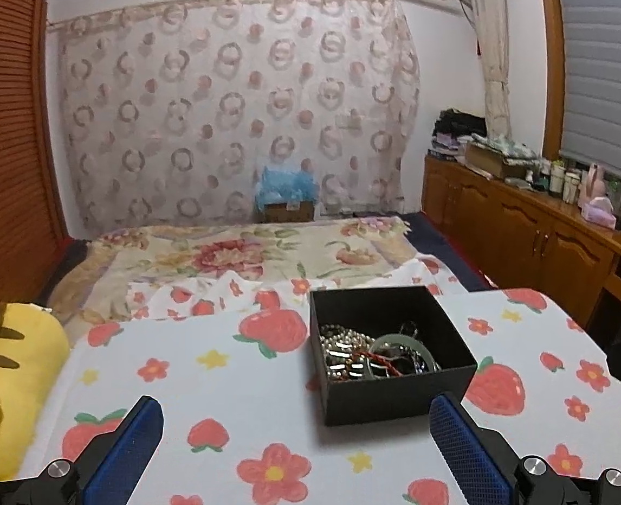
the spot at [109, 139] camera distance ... 1744 mm
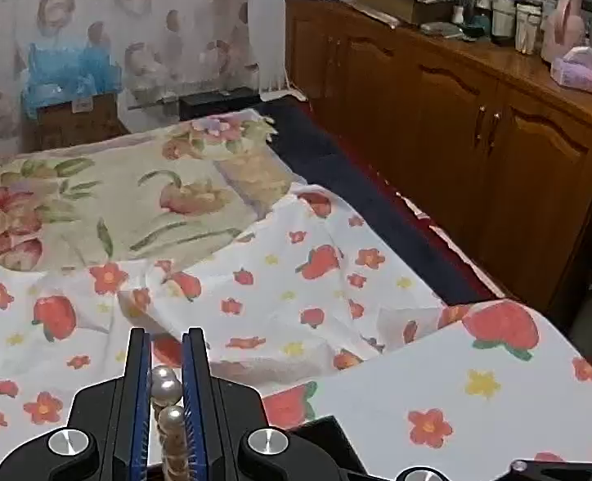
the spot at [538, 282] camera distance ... 1381 mm
